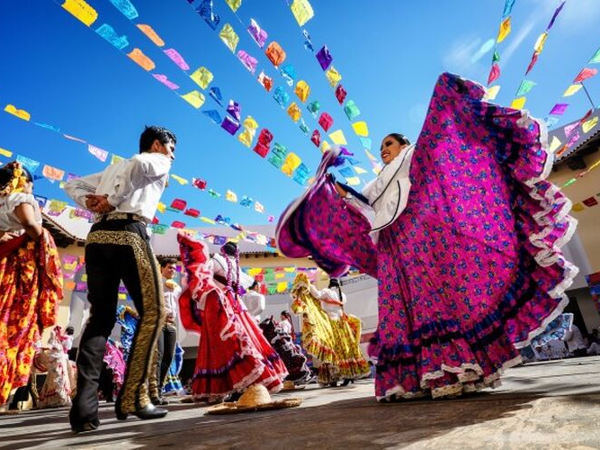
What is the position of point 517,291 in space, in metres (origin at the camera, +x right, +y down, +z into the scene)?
(1.19, 0.36, 2.11)

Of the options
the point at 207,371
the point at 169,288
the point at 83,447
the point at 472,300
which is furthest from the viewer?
the point at 169,288

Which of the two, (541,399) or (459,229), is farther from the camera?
(459,229)

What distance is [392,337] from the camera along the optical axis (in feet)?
7.47

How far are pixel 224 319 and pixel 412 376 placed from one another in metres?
1.79

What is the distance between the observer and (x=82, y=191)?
2.38 meters

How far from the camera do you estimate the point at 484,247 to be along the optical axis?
2208 millimetres

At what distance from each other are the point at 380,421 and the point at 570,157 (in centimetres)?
1551

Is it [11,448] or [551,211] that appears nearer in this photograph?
[11,448]

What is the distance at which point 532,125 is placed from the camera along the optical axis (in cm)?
223

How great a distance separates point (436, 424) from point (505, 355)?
109 centimetres

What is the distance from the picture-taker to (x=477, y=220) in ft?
7.44

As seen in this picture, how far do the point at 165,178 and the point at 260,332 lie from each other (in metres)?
1.84

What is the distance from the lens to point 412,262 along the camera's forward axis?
2377mm

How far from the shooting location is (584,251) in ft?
44.2

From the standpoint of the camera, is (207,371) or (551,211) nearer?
(551,211)

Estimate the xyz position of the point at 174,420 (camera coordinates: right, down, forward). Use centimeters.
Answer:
(-63, 99, 200)

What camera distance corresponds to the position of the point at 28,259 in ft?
8.29

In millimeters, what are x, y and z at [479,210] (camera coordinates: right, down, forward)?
(1063, -89, 2302)

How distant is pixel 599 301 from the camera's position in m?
12.9

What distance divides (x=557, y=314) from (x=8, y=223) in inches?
126

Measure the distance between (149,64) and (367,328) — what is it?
1659 cm

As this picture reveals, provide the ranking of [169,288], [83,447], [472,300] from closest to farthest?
[83,447] < [472,300] < [169,288]
